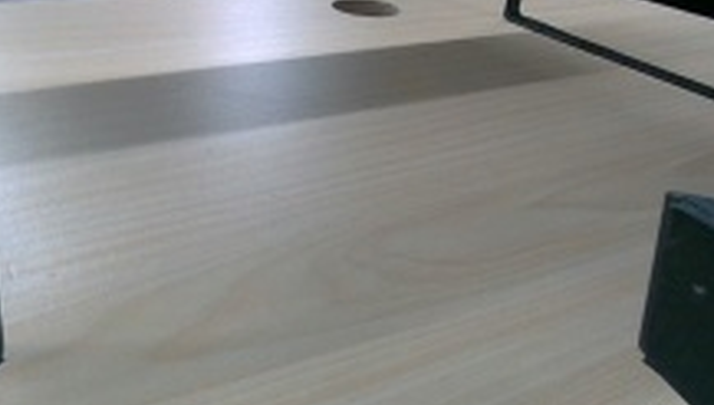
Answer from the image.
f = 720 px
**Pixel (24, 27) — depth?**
Maybe 38.7 centimeters.

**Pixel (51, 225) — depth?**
Maybe 23.0 centimeters.

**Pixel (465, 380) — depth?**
Maybe 19.6 centimeters.

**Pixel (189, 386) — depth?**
Maybe 17.9 centimeters.

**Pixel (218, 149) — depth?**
Maybe 29.0 centimeters.

